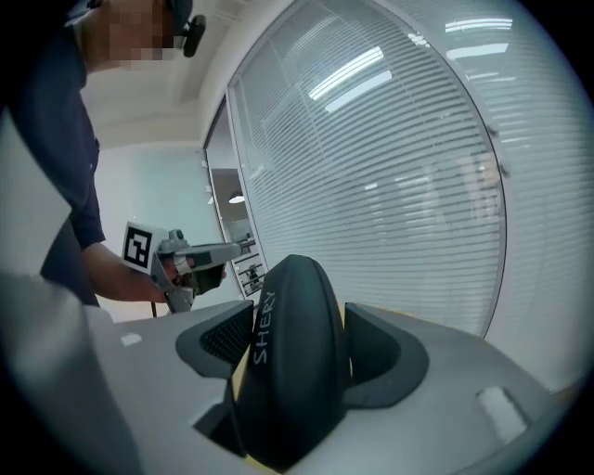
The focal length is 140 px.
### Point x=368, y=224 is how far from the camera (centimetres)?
approx. 44.2 centimetres

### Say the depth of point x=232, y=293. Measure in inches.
approx. 67.6 inches

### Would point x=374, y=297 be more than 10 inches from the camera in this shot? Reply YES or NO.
YES

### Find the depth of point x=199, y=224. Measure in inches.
approx. 60.6 inches

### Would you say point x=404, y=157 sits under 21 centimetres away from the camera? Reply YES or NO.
NO

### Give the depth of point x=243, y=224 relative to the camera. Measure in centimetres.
approx. 373.8 centimetres

